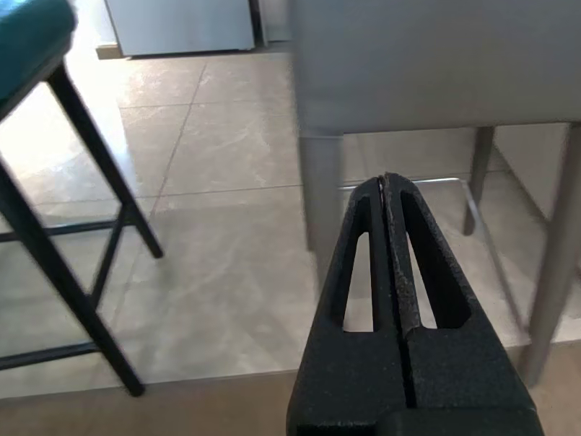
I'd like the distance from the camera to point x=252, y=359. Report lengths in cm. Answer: 92.4
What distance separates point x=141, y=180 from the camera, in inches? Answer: 57.5
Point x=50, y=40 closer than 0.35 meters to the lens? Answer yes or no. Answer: No
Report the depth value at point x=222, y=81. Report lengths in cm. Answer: 200.7
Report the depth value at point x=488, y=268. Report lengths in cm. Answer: 103.5
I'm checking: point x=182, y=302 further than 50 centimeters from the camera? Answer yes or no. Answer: Yes
